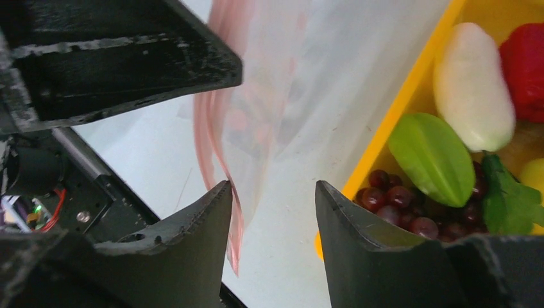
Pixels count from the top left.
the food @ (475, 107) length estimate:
12.3 cm
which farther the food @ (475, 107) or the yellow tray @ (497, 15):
the yellow tray
